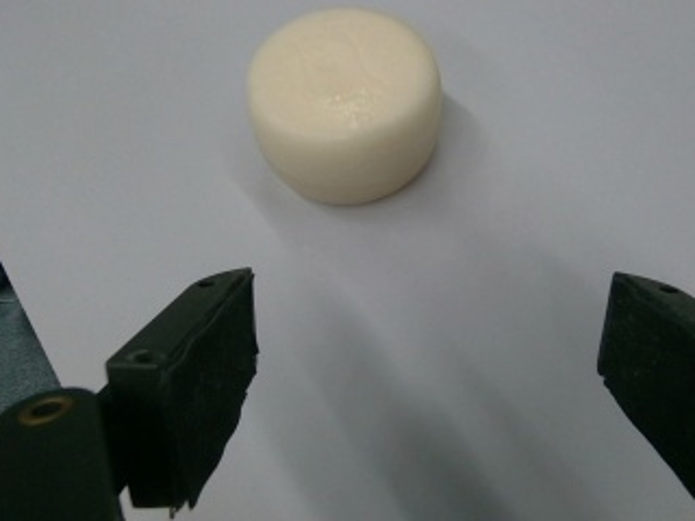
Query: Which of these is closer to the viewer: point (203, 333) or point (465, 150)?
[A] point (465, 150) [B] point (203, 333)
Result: [B] point (203, 333)
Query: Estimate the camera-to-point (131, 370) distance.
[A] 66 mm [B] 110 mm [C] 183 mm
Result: [A] 66 mm
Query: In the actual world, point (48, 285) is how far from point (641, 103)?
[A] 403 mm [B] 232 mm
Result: [B] 232 mm
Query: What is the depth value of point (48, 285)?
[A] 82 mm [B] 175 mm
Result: [B] 175 mm
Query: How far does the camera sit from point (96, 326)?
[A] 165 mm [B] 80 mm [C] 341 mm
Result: [A] 165 mm
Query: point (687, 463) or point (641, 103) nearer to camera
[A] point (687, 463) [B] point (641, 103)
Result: [A] point (687, 463)
